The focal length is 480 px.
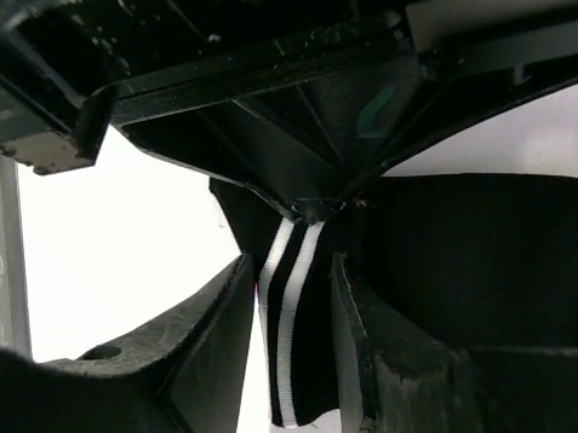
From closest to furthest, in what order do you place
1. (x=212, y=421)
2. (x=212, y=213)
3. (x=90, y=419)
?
(x=90, y=419), (x=212, y=421), (x=212, y=213)

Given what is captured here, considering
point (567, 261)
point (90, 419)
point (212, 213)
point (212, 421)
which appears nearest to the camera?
point (90, 419)

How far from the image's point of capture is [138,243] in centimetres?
17.3

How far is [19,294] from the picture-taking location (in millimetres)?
187

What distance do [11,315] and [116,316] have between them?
46mm

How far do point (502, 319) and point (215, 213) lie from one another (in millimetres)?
98

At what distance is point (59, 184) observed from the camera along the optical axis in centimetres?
18.0

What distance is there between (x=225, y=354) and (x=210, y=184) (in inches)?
2.51

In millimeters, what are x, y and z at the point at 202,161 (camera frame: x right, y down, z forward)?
(-17, -11, 97)

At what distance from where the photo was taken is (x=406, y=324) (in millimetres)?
91

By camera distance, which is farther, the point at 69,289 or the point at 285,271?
the point at 69,289

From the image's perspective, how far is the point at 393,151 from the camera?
10.3 cm

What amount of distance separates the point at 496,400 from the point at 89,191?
0.560 feet

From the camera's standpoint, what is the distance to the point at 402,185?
5.81 inches

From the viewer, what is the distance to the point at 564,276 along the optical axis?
0.13 m

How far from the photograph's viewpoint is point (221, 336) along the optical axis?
0.335 ft

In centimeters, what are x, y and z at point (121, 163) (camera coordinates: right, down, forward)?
(-6.0, -1.9, 17.3)

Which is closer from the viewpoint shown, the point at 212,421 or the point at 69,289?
the point at 212,421

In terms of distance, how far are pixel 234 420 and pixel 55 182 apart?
0.11m

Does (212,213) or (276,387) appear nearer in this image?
(276,387)

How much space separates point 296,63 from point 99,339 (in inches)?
6.04

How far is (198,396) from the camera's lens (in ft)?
0.27

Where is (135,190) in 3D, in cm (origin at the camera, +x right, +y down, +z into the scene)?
(-5.5, -0.9, 17.2)
